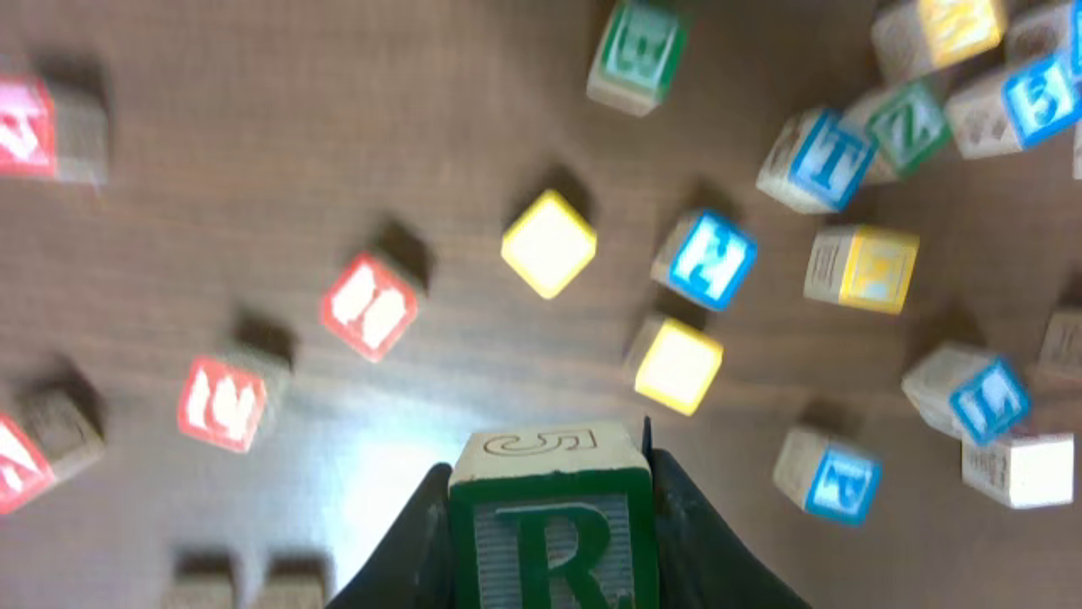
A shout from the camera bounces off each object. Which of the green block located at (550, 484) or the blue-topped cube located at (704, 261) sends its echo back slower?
The blue-topped cube
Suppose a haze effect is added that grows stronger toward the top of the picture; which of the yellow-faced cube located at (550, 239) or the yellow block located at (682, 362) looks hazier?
The yellow-faced cube
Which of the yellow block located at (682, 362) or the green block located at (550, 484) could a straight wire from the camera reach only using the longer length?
The yellow block
